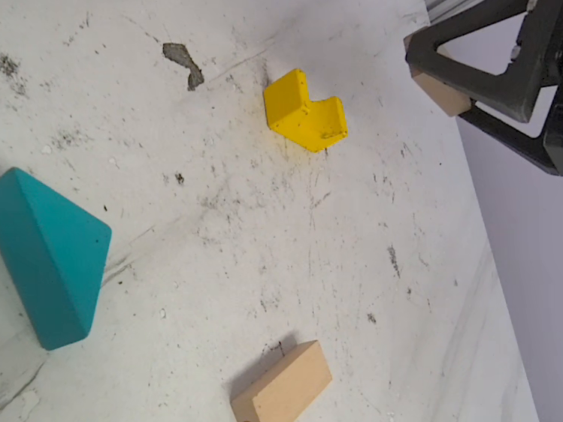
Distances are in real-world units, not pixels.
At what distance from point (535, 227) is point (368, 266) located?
1.457ft

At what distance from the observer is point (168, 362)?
0.725 ft

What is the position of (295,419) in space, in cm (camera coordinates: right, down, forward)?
(0.6, 10.3, 26.0)

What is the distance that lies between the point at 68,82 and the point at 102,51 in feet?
0.103

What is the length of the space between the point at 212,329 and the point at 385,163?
0.318 meters

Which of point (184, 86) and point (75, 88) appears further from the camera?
point (184, 86)

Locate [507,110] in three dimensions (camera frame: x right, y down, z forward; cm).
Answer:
(10.6, -4.3, 28.2)

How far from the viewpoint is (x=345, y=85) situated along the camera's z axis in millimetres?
498

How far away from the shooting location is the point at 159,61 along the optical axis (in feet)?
0.944

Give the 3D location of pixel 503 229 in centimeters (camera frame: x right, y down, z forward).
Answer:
(30.5, 3.3, 79.2)

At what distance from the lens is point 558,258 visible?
0.762m

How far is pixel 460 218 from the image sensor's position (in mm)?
683

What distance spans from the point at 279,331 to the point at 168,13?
186 millimetres

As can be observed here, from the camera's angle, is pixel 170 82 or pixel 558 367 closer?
pixel 170 82

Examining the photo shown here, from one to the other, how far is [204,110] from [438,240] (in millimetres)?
362

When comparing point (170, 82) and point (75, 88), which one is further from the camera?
point (170, 82)

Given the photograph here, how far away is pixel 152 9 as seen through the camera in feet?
0.974

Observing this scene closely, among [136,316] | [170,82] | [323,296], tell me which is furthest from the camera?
[323,296]

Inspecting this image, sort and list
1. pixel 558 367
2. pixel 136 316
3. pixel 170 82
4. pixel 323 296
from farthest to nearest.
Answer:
pixel 558 367 → pixel 323 296 → pixel 170 82 → pixel 136 316

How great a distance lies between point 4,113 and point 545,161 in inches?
11.78

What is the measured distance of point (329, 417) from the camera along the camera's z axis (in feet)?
1.025

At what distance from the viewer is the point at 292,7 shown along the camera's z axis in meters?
0.456

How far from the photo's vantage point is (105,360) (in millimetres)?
193
